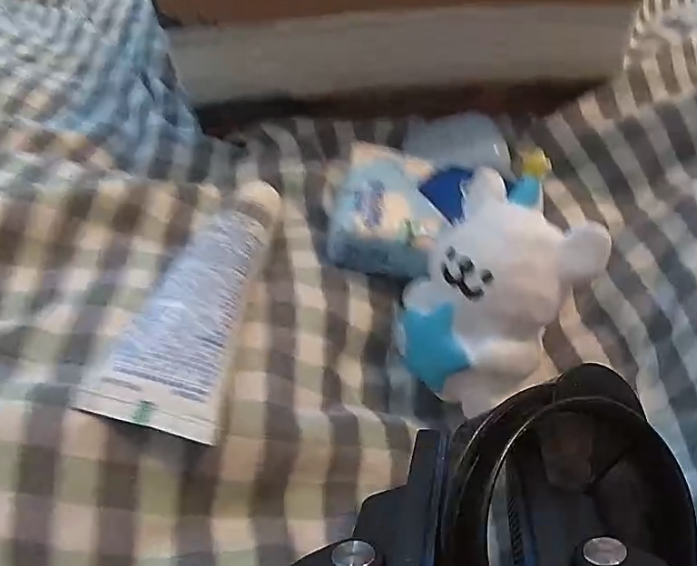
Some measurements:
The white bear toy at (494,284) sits 15.0 centimeters from the camera.
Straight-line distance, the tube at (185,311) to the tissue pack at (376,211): 7.7 centimeters.
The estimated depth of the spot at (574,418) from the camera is 10.6 centimeters.
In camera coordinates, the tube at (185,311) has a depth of 14.3 centimeters.
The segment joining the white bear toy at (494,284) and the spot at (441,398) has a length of 4.0 centimeters.
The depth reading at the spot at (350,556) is 7.8 centimeters.
